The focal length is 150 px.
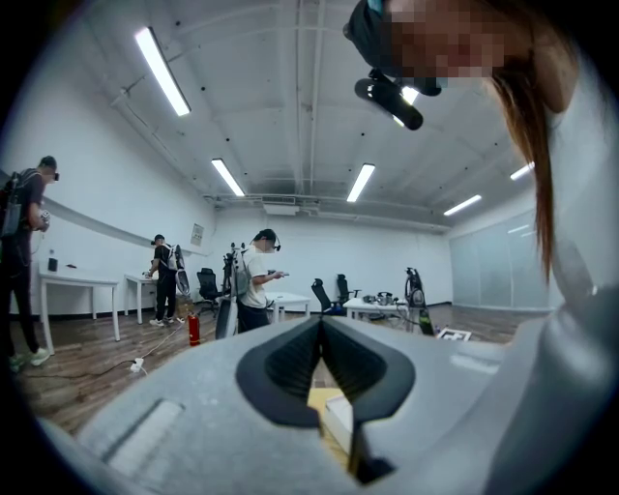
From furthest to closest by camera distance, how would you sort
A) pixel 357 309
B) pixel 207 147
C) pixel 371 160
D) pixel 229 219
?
1. pixel 229 219
2. pixel 371 160
3. pixel 207 147
4. pixel 357 309

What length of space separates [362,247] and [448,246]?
3.332 m

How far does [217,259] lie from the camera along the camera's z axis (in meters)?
3.529

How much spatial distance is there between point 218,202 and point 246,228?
1.112 m

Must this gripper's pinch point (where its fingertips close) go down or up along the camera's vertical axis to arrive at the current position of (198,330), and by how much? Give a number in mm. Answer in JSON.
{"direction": "down", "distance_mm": 976}

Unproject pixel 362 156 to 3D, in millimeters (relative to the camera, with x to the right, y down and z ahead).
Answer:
(975, -1796, 2584)

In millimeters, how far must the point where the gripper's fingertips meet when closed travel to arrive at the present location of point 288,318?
3284

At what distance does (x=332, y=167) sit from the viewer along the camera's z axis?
9.705 feet

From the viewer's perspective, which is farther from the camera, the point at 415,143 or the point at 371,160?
the point at 371,160

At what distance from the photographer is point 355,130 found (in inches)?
79.21

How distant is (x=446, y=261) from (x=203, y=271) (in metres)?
6.997

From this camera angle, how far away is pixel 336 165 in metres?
2.898

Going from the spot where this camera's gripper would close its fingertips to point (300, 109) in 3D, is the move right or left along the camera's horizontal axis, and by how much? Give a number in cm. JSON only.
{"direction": "left", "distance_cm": 18.6}

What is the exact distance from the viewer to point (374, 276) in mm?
3671

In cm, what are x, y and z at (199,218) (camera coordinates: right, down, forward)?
(-289.2, -67.3, 313.2)

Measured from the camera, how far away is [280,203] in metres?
3.347

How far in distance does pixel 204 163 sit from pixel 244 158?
0.905 meters

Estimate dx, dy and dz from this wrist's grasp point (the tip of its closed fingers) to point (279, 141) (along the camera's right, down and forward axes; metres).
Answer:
(-0.611, -1.872, 2.092)

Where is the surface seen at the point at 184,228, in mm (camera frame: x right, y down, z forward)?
(-2921, -379, 2655)

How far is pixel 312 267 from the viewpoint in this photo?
365.0 cm

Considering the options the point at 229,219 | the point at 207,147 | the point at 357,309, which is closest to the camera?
the point at 357,309

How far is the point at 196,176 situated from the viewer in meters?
2.511

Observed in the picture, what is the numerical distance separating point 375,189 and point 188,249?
498.2 cm

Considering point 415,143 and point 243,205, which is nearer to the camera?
point 415,143

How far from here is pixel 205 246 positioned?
11.234 ft

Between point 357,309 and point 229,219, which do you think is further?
point 229,219

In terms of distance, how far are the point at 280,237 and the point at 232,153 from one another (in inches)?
87.99
